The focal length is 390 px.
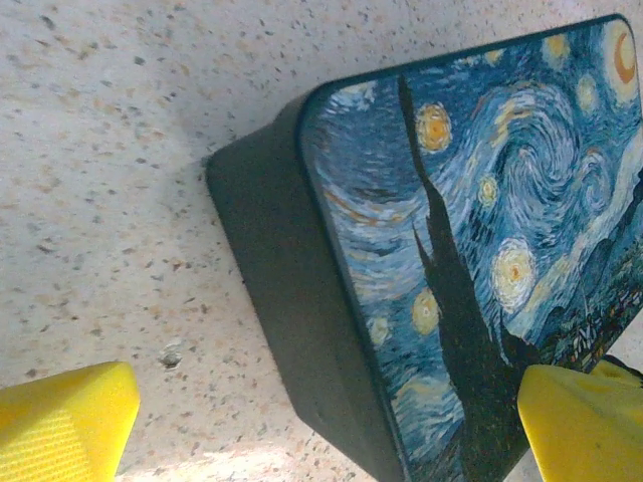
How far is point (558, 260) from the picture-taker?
134mm

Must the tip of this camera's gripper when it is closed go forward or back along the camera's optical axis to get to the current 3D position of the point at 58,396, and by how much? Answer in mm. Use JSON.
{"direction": "back", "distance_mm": 21}

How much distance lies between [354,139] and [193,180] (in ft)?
0.252

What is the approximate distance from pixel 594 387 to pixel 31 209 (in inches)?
5.95

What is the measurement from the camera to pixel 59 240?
12.0cm

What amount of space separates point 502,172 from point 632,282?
0.348 ft

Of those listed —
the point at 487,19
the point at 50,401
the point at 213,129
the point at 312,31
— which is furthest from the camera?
the point at 487,19

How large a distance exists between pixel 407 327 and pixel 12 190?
119 millimetres

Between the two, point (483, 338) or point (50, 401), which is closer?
point (50, 401)

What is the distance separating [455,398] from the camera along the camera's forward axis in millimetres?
108

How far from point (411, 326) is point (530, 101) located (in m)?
0.081

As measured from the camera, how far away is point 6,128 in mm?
112

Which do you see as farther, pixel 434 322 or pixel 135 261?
pixel 135 261

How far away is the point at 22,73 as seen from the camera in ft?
0.373

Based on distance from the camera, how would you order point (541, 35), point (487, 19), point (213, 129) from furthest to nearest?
1. point (487, 19)
2. point (213, 129)
3. point (541, 35)

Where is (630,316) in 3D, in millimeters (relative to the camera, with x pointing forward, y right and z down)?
(170, 136, 34)

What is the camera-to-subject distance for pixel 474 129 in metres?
0.107

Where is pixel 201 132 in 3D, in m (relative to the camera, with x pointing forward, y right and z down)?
(0.142, -0.044, -0.040)

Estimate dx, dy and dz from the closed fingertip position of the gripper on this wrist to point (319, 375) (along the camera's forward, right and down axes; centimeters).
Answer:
(2.8, -0.2, 0.7)

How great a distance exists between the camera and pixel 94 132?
0.124 m

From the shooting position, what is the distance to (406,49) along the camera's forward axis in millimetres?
195

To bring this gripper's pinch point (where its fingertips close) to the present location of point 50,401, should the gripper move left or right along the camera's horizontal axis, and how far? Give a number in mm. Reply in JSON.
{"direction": "left", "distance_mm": 50}

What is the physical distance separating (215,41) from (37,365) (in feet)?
0.406

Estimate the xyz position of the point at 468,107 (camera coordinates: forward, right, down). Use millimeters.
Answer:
(105, 40, -36)

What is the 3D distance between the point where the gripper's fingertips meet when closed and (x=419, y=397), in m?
0.026

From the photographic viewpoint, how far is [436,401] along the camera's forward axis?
10.4 cm
